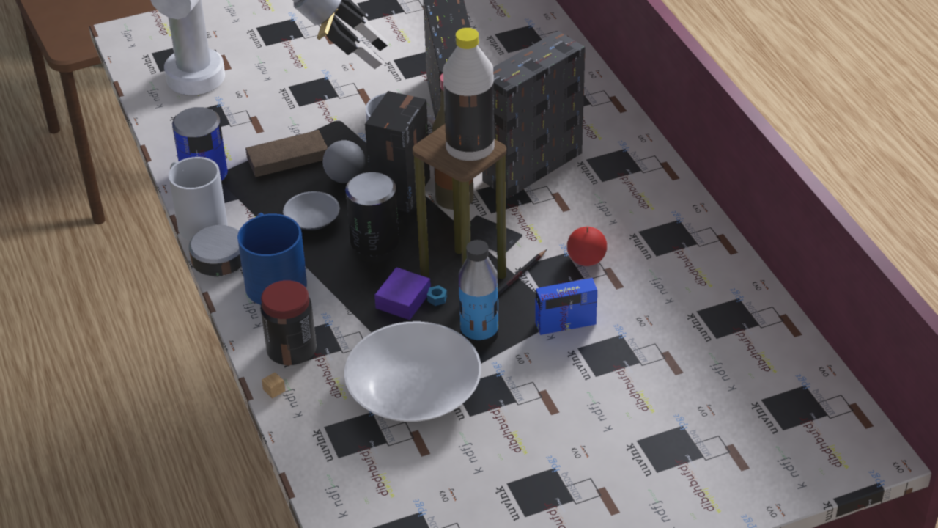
1. What's the front-to-back distance from the cube seen at (273, 385) to the box seen at (286, 153), relative to the camera? No need to be exact. Say it as you would aloud.
thirty-seven centimetres
2. Which is the closer of the two, the spot at (188, 346) or the spot at (374, 372)?
the spot at (374, 372)
3. Measure the box seen at (286, 153) to the pencil seen at (520, 272), straight line. No need to be exact. Say it as you would aloud.
forty-six centimetres
